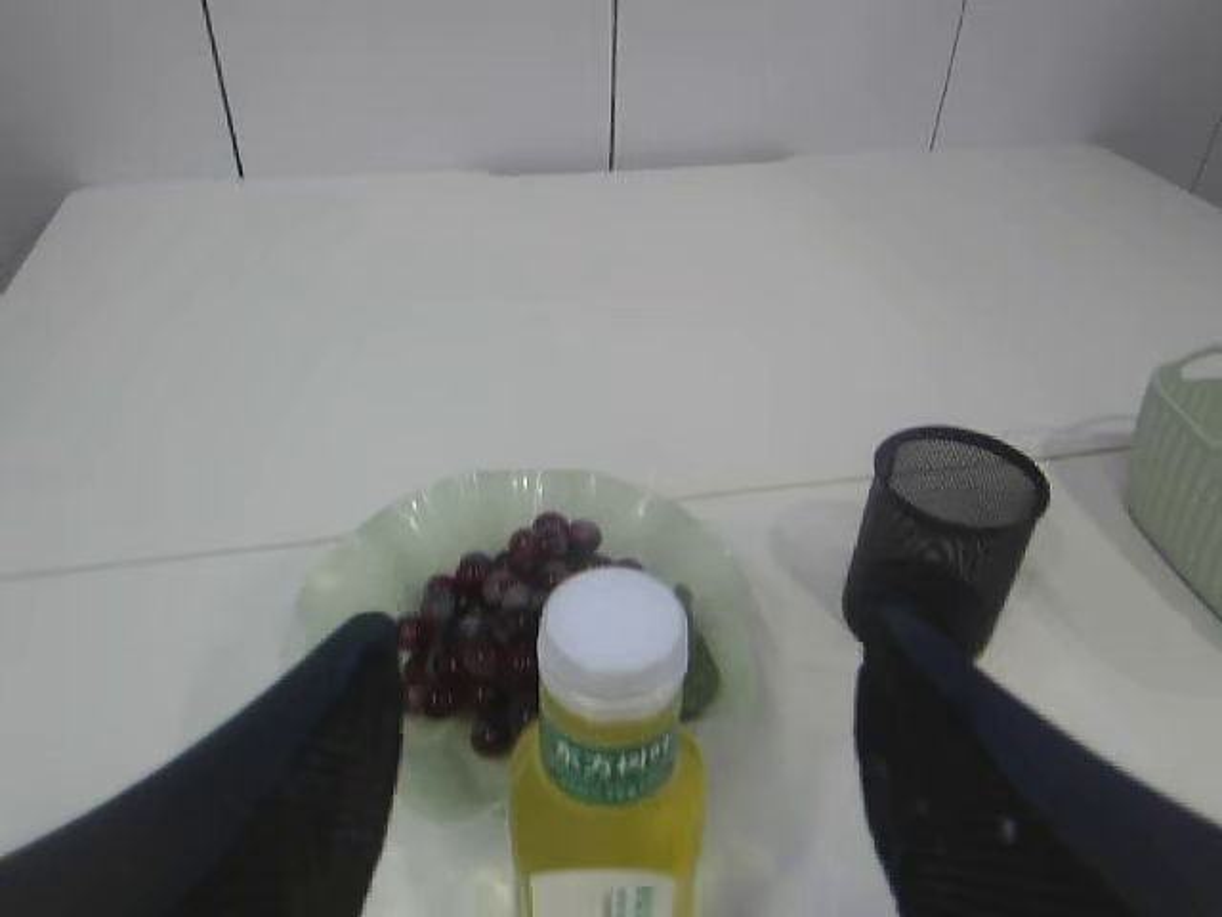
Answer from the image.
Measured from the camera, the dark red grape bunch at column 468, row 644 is 44 cm away.
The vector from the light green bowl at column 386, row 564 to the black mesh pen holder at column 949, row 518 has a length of 31 cm.
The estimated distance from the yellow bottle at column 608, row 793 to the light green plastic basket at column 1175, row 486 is 43 cm.
